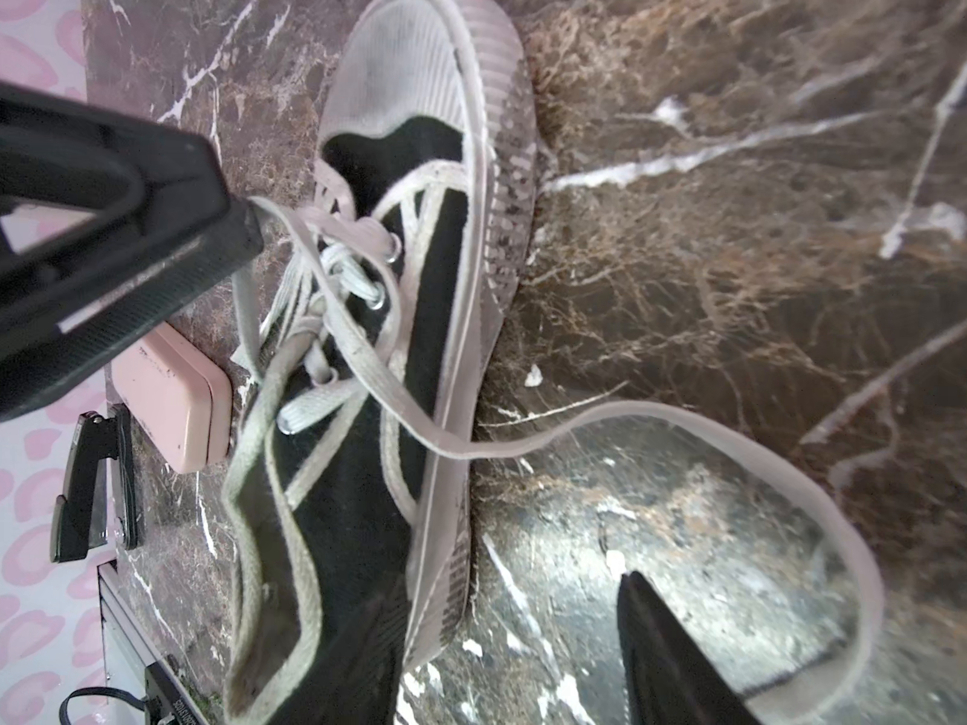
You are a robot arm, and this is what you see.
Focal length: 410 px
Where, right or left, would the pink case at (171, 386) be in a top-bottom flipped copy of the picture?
left
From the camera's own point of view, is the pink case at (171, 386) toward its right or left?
left
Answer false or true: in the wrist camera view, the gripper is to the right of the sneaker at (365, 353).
true
